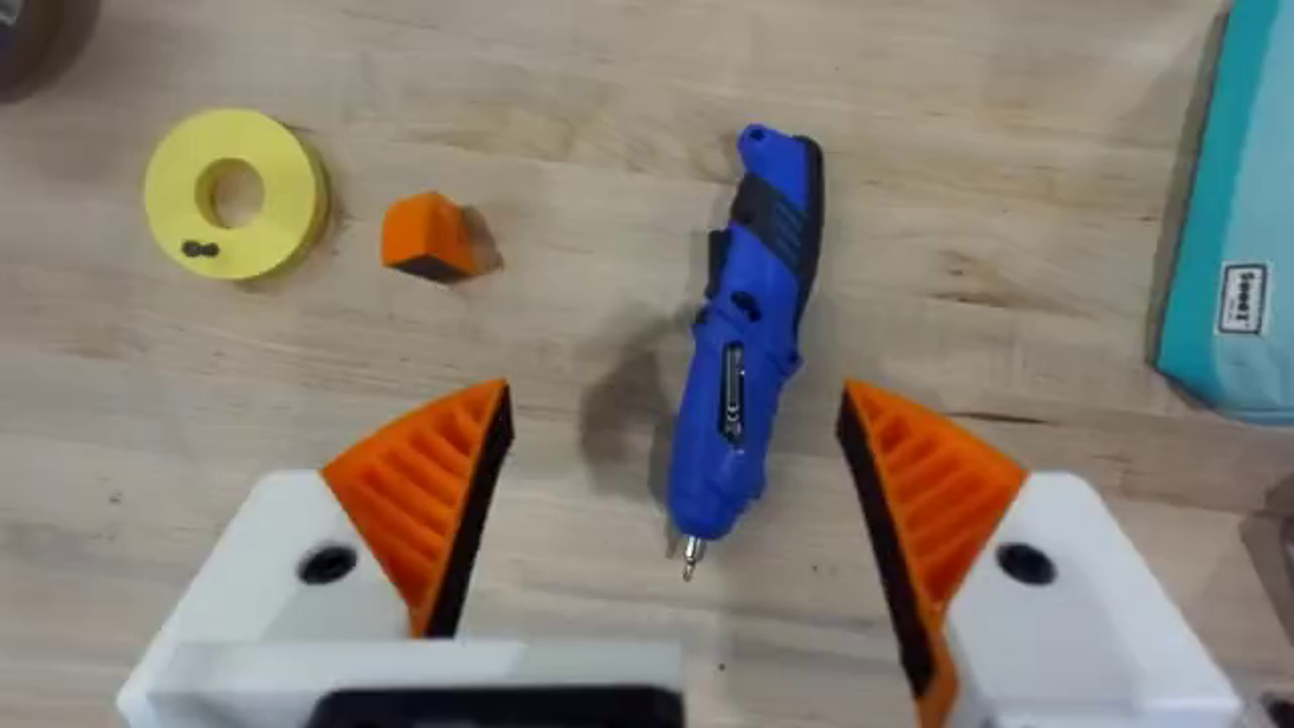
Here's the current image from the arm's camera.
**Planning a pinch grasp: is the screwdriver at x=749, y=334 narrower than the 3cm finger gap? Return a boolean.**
False

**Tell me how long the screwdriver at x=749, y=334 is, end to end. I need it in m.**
0.201m.

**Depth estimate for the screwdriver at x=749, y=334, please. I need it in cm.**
35.5cm.

